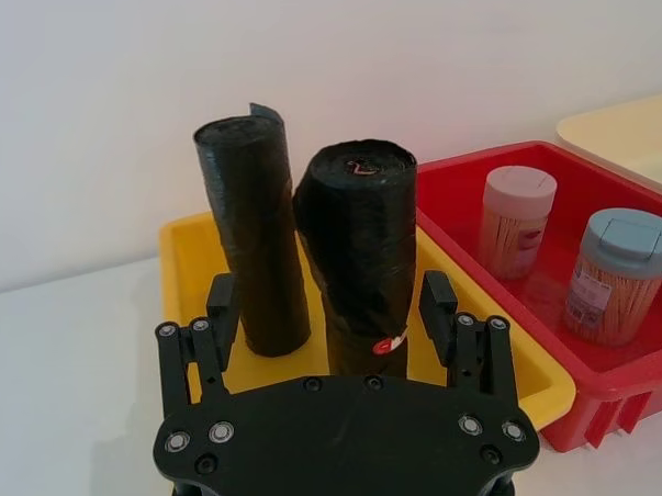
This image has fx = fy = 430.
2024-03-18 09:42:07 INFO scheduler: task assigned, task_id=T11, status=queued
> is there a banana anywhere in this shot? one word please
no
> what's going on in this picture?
a black robot gripper is reaching around a dark roll in a yellow bin, with another roll beside it and a red bin holding jars of thin wooden sticks on the right.
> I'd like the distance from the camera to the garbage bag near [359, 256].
The camera sees the garbage bag near [359, 256] at a depth of 19.0 cm.
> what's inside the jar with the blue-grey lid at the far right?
thin wooden sticks, like toothpicks
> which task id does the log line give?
the task id in the log is T11.
